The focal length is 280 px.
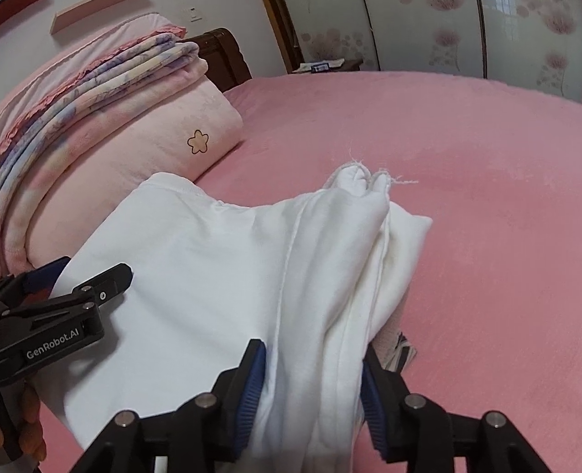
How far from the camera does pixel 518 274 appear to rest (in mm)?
254

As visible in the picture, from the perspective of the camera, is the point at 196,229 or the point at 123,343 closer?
the point at 123,343

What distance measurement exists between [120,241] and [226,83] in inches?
56.99

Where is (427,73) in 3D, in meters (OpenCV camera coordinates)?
(0.543, -0.707, 0.927)

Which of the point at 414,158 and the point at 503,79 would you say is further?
the point at 503,79

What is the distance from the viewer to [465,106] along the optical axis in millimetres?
621

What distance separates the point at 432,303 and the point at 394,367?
91 mm

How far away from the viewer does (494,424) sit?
49 mm

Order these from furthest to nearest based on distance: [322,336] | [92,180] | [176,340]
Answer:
[92,180] > [176,340] > [322,336]

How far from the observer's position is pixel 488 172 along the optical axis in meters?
0.400

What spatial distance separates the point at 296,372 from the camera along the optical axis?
0.278ft

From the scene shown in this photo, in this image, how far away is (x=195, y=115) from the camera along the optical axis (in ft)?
1.979

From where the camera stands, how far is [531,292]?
23.2cm

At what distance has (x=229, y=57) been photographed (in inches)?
50.24

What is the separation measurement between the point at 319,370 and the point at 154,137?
604 mm

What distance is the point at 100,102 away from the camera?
0.416 meters

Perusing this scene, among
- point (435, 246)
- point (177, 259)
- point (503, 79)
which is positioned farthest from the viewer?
point (503, 79)

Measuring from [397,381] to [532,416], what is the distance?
0.232 metres

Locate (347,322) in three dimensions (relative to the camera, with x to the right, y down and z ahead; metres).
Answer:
(0.020, 0.030, 0.095)

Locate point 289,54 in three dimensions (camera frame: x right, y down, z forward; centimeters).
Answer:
(-3.5, -137.0, 178.0)

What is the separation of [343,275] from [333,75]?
1325mm

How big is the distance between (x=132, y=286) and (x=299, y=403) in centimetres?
13.2
